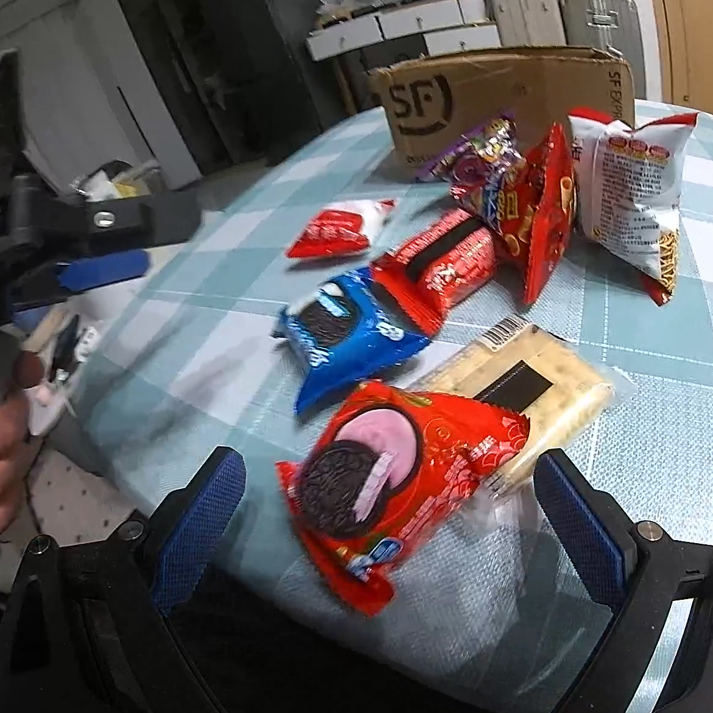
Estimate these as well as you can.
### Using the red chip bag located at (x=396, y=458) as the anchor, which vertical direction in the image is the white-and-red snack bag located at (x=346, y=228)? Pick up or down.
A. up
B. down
A.

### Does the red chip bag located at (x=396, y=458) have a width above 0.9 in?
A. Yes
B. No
A.

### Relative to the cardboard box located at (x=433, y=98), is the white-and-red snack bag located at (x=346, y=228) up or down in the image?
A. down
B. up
A.

